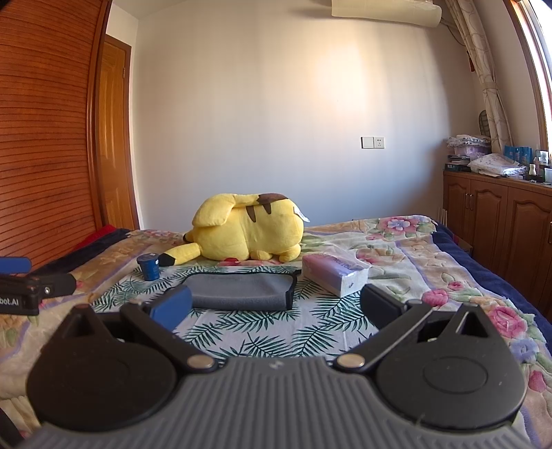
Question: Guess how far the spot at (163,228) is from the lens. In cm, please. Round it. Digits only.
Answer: 197

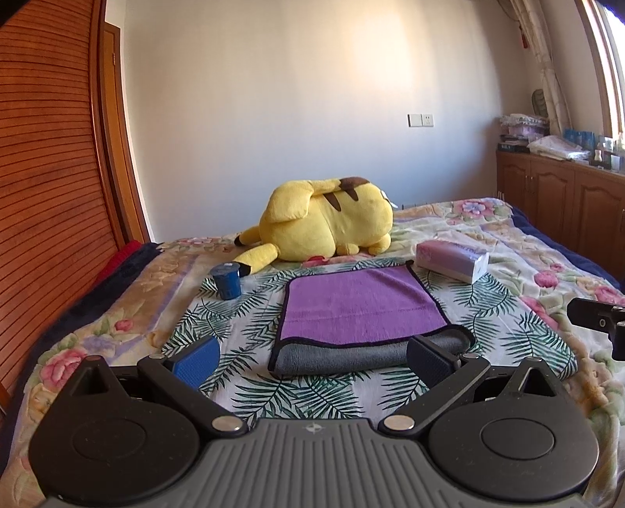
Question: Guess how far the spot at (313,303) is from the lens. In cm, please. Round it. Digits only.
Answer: 55

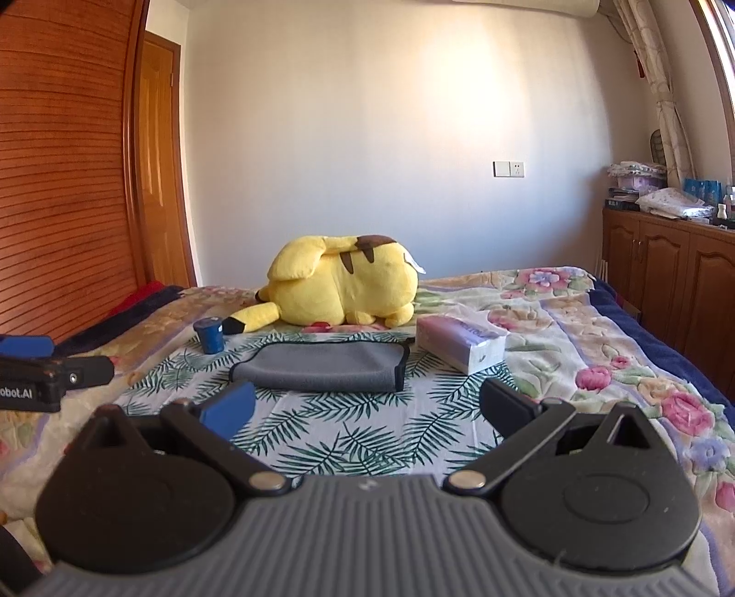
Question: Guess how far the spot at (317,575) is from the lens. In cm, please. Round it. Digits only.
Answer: 3

